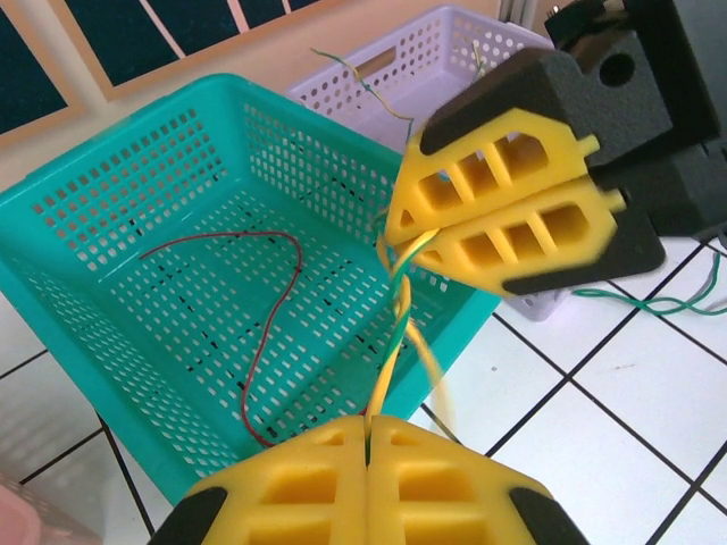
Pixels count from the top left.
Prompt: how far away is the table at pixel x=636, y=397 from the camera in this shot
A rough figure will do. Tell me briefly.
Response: The table at pixel x=636, y=397 sits about 33 centimeters away.

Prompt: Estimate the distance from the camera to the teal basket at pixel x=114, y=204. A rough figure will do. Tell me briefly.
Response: Close to 41 centimeters.

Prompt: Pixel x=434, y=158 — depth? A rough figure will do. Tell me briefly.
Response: I'd estimate 11 centimeters.

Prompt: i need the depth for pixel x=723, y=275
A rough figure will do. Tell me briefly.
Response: The camera is 39 centimeters from pixel x=723, y=275.

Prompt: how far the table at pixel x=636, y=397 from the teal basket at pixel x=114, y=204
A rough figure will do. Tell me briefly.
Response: Around 47 centimeters.

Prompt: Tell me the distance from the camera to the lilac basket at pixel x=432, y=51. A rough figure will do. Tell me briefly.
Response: That's 56 centimeters.

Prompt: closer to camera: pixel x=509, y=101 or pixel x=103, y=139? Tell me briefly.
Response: Pixel x=509, y=101 is in front.

